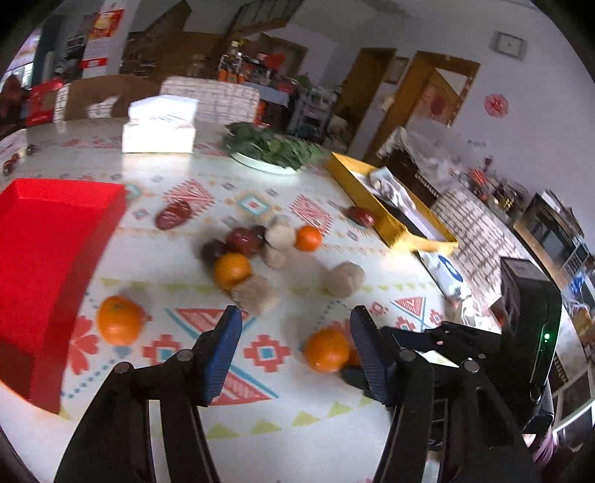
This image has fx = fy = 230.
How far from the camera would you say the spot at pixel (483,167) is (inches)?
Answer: It's about 47.5 inches away.
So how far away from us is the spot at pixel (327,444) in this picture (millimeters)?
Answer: Estimated at 121 millimeters.
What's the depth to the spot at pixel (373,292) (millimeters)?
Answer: About 263 millimeters.
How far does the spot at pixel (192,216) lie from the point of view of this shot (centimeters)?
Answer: Close to 24.8 centimeters.
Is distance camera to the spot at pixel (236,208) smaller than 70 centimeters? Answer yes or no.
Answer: Yes
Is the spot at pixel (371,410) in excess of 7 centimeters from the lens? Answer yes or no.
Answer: Yes
